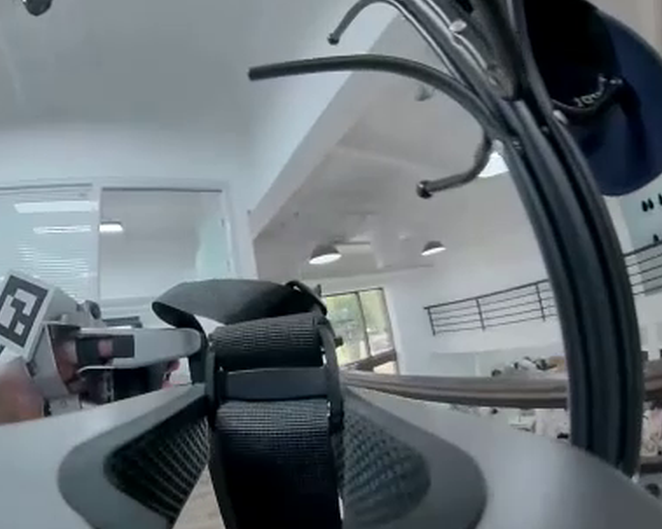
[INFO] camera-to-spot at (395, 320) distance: 6.57 meters
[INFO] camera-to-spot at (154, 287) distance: 1.45 meters
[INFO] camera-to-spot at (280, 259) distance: 4.81 meters
